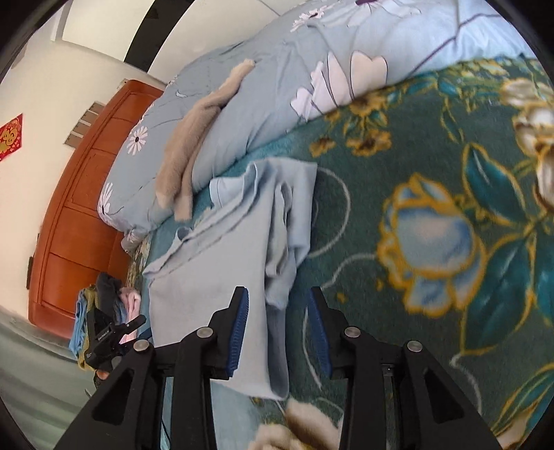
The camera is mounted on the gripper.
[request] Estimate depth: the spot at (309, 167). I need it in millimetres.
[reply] ~178 mm
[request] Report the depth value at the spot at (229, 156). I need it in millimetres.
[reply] ~301 mm
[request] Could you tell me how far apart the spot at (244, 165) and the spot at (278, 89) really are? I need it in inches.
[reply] ~4.7 in
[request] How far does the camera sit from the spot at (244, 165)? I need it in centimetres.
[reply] ~29.3 cm
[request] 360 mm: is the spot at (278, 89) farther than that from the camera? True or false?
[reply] False
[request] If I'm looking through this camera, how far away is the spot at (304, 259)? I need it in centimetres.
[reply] ~16.6 cm
